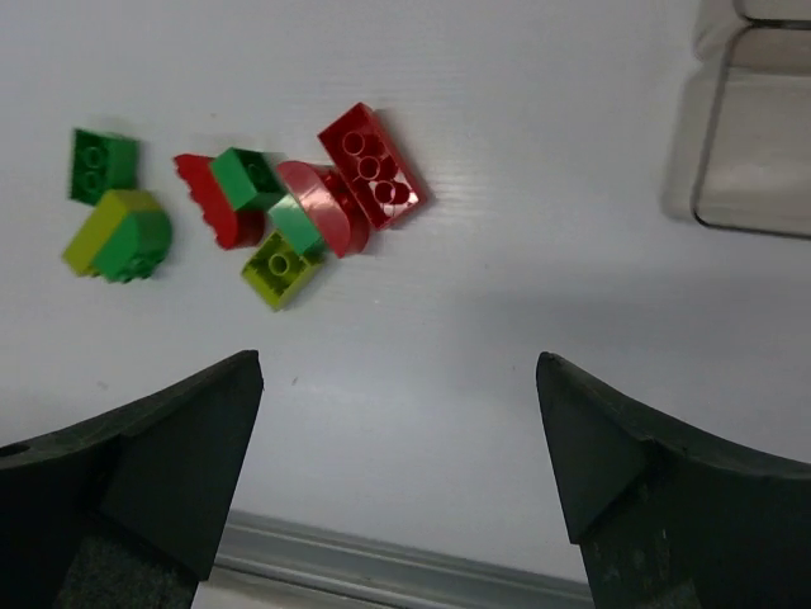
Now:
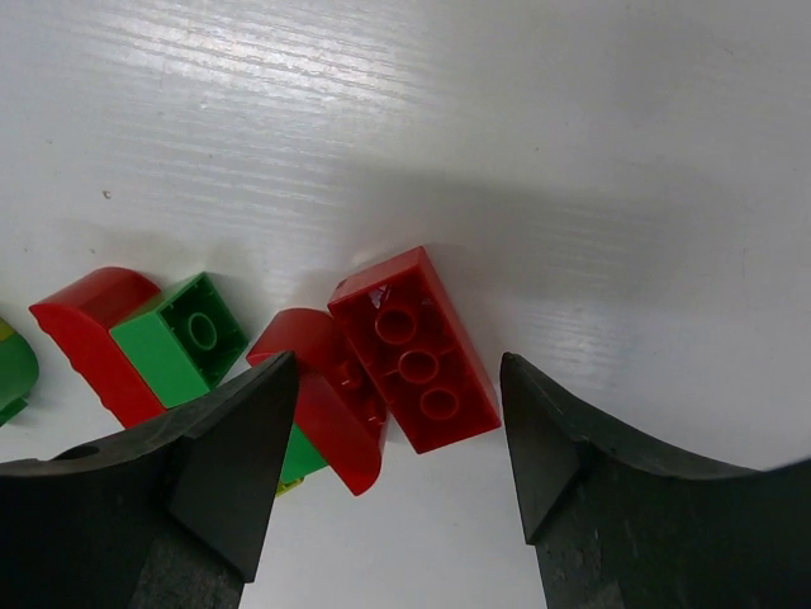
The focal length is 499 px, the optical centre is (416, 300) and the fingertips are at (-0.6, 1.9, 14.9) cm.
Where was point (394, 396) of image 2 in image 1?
[358, 188]
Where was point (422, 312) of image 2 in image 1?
[368, 137]
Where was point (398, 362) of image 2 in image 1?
[357, 167]
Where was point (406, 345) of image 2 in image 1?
[360, 155]
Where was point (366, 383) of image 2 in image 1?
[342, 183]
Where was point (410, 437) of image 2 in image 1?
[370, 218]
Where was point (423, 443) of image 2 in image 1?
[378, 222]
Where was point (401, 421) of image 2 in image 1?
[364, 207]
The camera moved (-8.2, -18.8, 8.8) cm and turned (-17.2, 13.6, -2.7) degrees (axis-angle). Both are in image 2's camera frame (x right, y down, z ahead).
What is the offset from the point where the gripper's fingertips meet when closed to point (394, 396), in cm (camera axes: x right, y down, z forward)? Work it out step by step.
Match in image 1: (358, 188)
Lens distortion: small
Without the rotation = (358, 188) rotated by (17.2, -13.6, 2.7) degrees = (225, -7)
Shift in y = -7 - 396 = -403 px
Pixels from centre = -7 - 300 = -307 px
Depth = (focal length * move down - pixels from centre * move ahead) / shift = (499 * (-18.8) - (-307) * 8.8) / (-403) = (-9381.2 - (-2701.6)) / (-403) = -6679.6 / (-403) = 16.6 cm
Right of the camera = (x - centre x) * depth / focal length = (394 - 416) * 16.6 / 499 = -0.7 cm
Down from the camera = (y - centre y) * depth / focal length = (396 - 300) * 16.6 / 499 = 3.2 cm
From the fingertips = (right, down, depth) - fingertips = (-0.7, 3.2, 16.6) - (-0.6, 1.9, 14.9) = (-0.1, 1.3, 1.7) cm
Between the fingers? no
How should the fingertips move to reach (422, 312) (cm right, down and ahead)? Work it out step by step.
Match in image 1: (368, 137)
Lens distortion: small
Without the rotation = (368, 137) rotated by (17.2, -13.6, 2.7) degrees = (237, -76)
Shift in y = -76 - 312 = -388 px
Pixels from centre = -76 - 300 = -376 px
Depth = (focal length * move down - pixels from centre * move ahead) / shift = (499 * (-18.8) - (-376) * 8.8) / (-388) = (-9381.2 - (-3308.8)) / (-388) = -6072.4 / (-388) = 15.7 cm
Right of the camera = (x - centre x) * depth / focal length = (422 - 416) * 15.7 / 499 = 0.2 cm
Down from the camera = (y - centre y) * depth / focal length = (312 - 300) * 15.7 / 499 = 0.4 cm
From the fingertips = (right, down, depth) - fingertips = (0.2, 0.4, 15.7) - (-0.6, 1.9, 14.9) = (0.8, -1.5, 0.8) cm
Between the fingers? no
